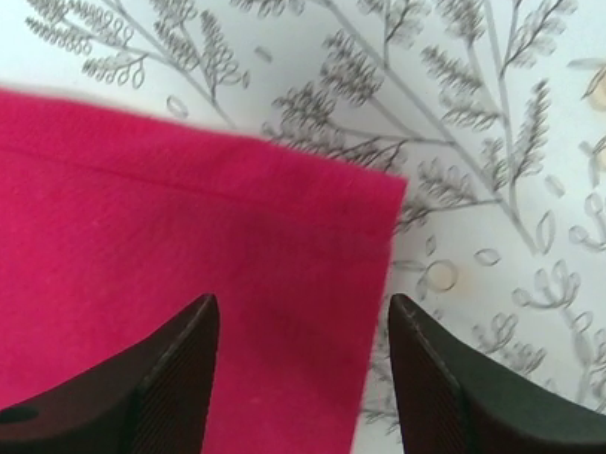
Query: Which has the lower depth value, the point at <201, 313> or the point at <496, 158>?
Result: point at <201, 313>
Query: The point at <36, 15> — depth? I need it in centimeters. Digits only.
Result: 15.3
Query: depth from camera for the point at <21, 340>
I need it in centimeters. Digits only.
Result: 17.6
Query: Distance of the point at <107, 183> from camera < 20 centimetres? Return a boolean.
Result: True
